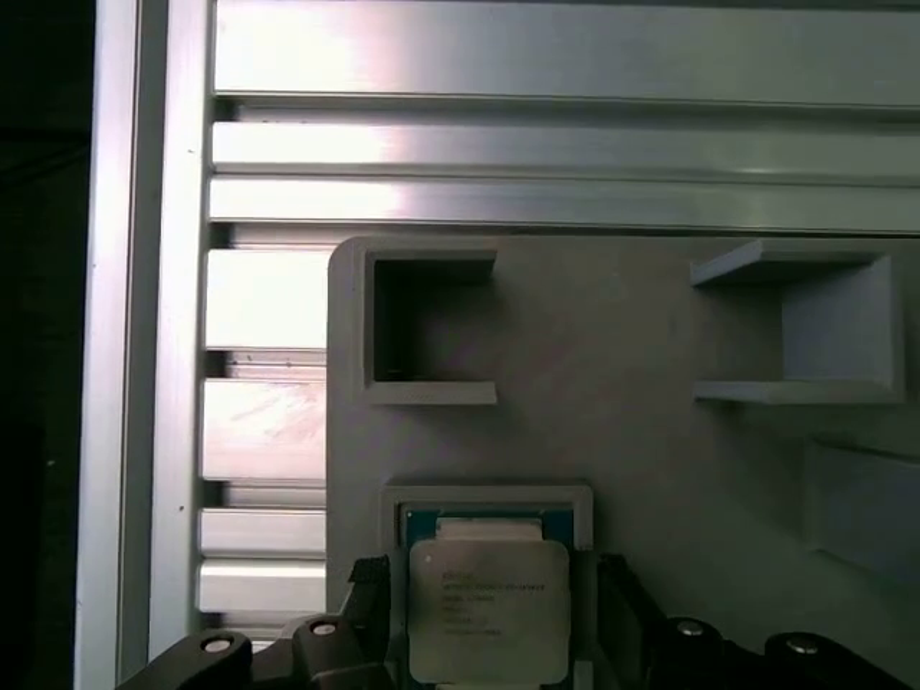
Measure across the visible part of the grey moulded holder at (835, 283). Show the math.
Actual size ≈ 3.8 cm
Edges: (798, 240), (798, 404)
Apparent size = 404 − 240 = 164 px
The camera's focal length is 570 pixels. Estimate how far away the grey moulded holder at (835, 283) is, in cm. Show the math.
Distance from the camera = focal length × actual size / apparent size = 570 × 3.8 / 164 = 13.2 cm
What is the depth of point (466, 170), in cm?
17.8
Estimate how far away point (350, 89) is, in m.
0.18
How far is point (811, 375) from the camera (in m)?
0.16
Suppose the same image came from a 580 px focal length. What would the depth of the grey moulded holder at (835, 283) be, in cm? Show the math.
Distance from the camera = focal length × actual size / apparent size = 580 × 3.8 / 164 = 13.4 cm
